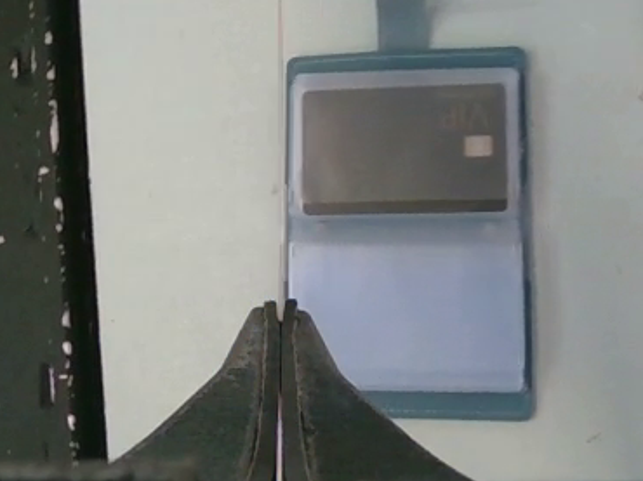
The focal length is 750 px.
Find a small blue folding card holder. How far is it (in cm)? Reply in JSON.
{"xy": [407, 113], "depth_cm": 31.7}
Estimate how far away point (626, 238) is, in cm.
31.1
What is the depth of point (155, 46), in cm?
35.2
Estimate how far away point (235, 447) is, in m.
0.082
